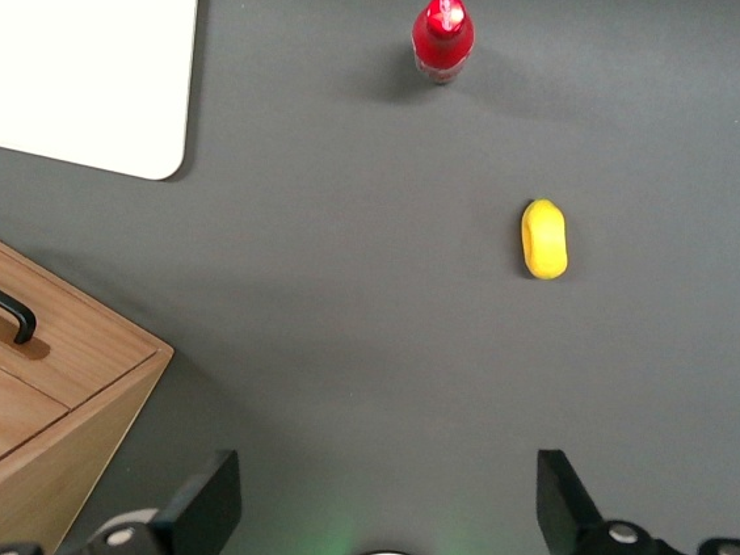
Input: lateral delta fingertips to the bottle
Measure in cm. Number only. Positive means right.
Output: 2.9
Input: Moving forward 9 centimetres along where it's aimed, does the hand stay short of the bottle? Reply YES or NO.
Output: YES.
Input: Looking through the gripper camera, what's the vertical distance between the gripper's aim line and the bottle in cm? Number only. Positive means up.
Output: 20.2
